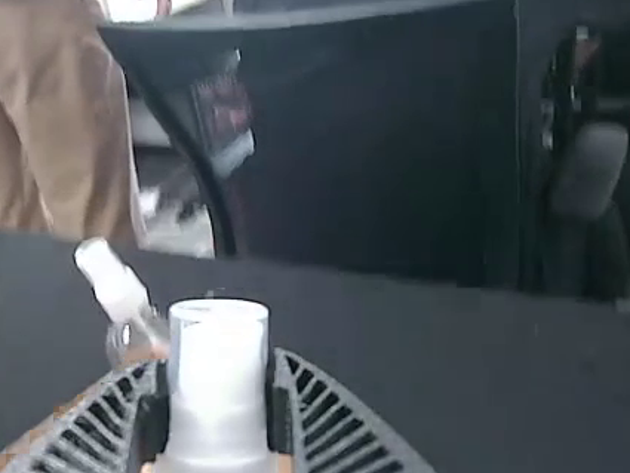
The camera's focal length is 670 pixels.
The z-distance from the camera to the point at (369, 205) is 68.6cm.
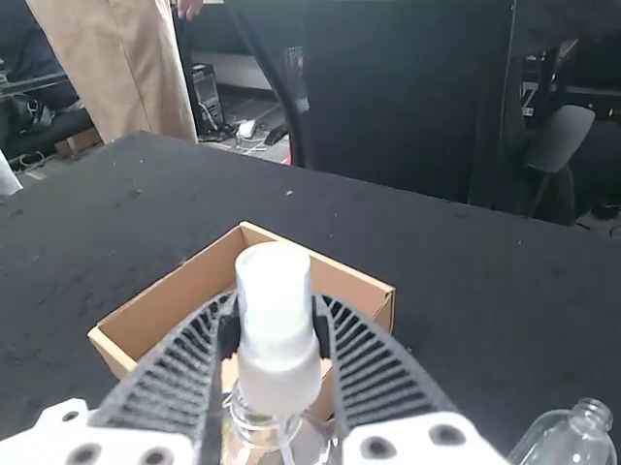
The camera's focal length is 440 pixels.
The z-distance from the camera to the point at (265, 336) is 11.7cm.
